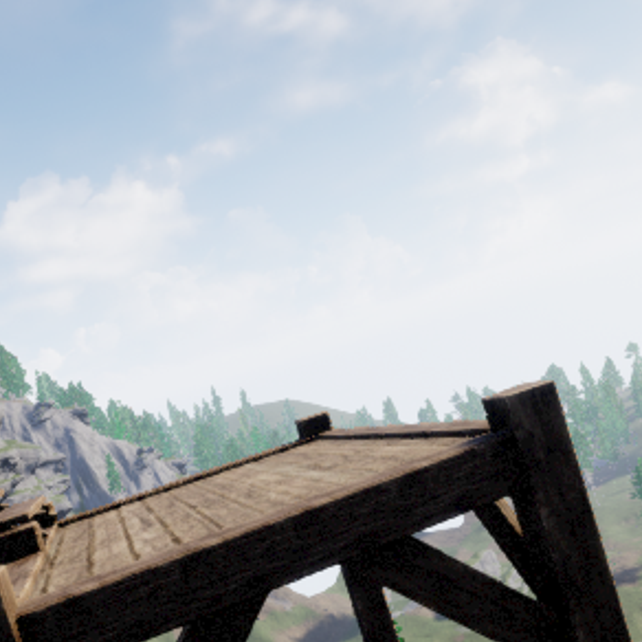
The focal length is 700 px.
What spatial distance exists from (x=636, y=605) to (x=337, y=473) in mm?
86288

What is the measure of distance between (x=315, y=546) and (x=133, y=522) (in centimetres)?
238

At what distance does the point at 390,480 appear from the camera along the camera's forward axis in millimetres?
3544

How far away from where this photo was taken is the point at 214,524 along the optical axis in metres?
4.02

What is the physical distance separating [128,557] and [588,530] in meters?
2.55

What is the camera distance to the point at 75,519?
21.3 ft

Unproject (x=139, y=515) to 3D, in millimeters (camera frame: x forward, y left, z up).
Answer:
(5504, 1478, -1620)

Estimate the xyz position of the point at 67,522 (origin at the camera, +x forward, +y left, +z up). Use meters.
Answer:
(6.45, 2.43, -1.97)

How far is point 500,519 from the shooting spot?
176 inches

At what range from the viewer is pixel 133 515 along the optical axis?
222 inches

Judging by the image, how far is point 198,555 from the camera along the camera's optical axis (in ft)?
10.4

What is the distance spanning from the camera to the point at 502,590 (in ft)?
12.1

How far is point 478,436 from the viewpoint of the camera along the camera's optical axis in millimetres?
3988

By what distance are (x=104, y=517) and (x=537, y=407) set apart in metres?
4.10

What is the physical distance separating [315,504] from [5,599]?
1.46 metres

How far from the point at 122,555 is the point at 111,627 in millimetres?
917

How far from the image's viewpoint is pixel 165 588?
3.11 metres

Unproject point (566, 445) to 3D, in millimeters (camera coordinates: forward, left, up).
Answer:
(3844, -1340, -718)
